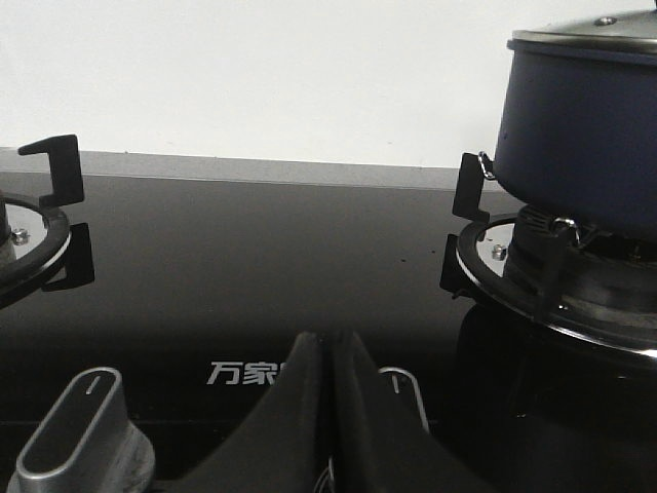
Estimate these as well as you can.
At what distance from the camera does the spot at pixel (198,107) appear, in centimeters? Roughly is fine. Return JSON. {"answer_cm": 54}
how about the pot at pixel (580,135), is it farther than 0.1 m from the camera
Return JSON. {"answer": true}
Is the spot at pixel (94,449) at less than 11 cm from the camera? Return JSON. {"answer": false}
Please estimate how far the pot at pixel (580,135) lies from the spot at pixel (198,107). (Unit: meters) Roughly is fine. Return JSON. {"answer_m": 0.40}
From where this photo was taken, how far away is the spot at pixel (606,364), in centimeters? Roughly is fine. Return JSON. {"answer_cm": 26}
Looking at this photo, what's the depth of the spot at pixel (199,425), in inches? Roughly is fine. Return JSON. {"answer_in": 8}
